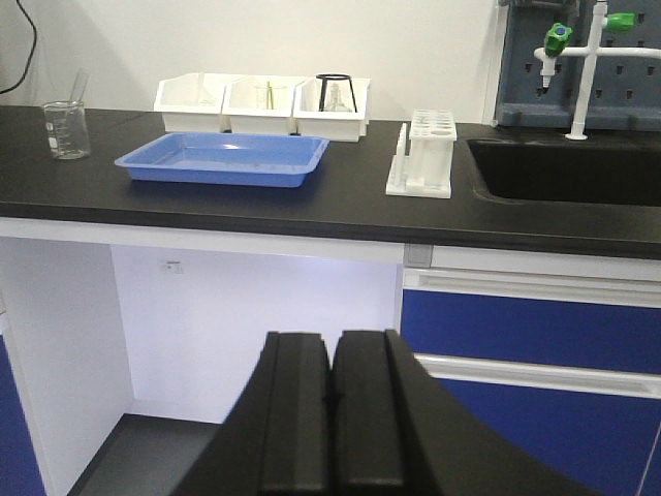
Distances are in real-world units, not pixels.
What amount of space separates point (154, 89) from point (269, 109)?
16.79 inches

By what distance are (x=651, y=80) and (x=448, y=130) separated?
0.746 m

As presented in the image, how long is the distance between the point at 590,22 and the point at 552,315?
808 millimetres

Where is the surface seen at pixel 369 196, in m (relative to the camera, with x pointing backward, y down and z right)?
(-0.794, -0.055, 0.063)

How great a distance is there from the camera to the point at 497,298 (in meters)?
0.719

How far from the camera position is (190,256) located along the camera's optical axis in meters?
1.196

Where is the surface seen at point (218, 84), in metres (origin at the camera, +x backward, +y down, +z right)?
(-1.334, -0.386, -0.287)

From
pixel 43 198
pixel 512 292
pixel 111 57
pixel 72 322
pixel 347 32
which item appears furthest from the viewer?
pixel 111 57

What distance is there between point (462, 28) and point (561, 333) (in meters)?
0.831

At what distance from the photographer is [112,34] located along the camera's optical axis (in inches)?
54.73

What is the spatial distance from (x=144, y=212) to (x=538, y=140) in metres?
0.859

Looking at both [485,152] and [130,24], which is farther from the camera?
[130,24]

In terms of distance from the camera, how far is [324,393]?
9.4cm

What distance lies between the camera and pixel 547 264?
0.682 meters

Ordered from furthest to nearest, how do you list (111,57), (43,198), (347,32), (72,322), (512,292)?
1. (111,57)
2. (347,32)
3. (72,322)
4. (43,198)
5. (512,292)

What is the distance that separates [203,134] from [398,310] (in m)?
0.545

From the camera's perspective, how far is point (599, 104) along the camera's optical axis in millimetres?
1248

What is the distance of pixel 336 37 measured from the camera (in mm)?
1305

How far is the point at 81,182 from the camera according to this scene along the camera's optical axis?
0.848 metres

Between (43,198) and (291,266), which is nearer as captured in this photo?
(43,198)

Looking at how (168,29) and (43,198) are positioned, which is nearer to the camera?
(43,198)

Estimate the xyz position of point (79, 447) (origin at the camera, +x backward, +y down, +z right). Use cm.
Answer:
(-115.3, 48.2, -55.8)

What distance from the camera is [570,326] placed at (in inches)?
28.27
